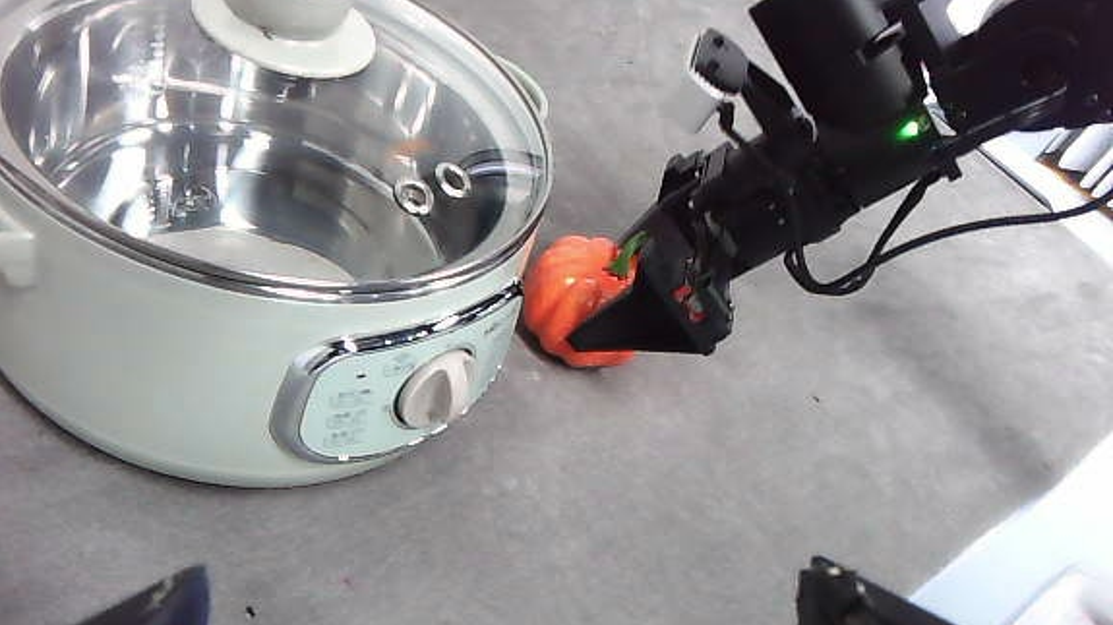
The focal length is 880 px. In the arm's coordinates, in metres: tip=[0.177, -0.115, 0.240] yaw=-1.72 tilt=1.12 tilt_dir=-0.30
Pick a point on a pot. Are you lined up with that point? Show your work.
Pot: at (128, 376)
Where the gripper would land if it went straight down: below the picture
Gap right in the picture ~ -0.102 m
Gap up in the picture ~ 0.168 m
Picture right, in the arm's axes = (cos(yaw), sin(yaw)) = (cos(-1.72), sin(-1.72)) = (-0.149, -0.989)
Picture up, in the arm's axes = (-sin(yaw), cos(yaw)) = (0.989, -0.149)
Move = gap right * picture right + gap up * picture up = -0.102 * (-0.149, -0.989) + 0.168 * (0.989, -0.149) = (0.181, 0.076) m
Target = tip + move = (0.177, -0.115) + (0.181, 0.076) = (0.358, -0.039) m
Length of the move = sqrt(0.181**2 + 0.076**2) = 0.196 m
Lined up (within 0.02 m)? 0.196 >= 0.02, so no
